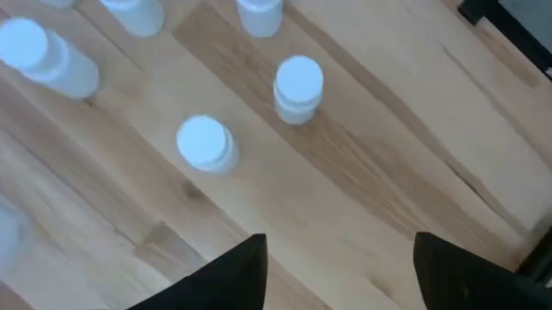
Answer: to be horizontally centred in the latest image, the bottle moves right.
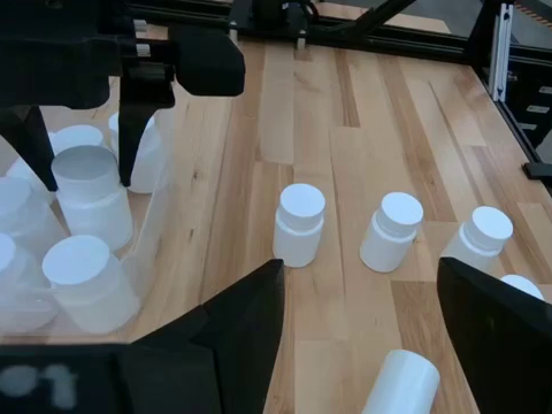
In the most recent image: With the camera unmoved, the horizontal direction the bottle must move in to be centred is left.
